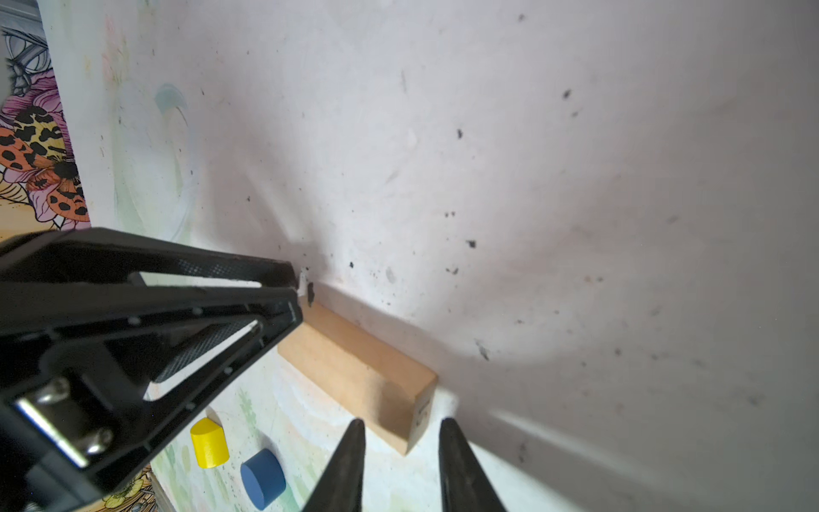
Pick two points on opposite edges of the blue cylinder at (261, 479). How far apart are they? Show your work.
True span: about 2.8 cm
Edge pixels: (245, 490), (281, 467)
Apparent span = sqrt((281 - 245)^2 + (490 - 467)^2) = 43 px
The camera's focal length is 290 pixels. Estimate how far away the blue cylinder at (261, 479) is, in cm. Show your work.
Depth = focal length * true span / apparent span = 290 * 2.8 / 43 = 18.9 cm
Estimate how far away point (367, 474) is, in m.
0.135
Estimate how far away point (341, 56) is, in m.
0.096
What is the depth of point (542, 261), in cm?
7.3
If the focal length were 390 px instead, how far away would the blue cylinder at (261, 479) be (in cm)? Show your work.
Depth = focal length * true span / apparent span = 390 * 2.8 / 43 = 25.4 cm
